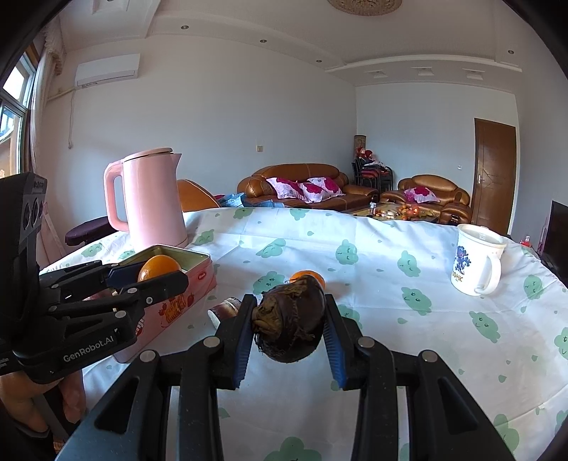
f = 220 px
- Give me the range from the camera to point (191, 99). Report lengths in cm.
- I'd estimate 203.1 centimetres.
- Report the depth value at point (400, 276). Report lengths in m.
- About 0.327 metres from the camera.
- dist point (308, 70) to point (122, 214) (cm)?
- Roughly 371.5 centimetres in a straight line.
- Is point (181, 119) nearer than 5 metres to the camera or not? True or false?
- True.
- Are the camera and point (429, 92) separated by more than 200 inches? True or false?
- False.
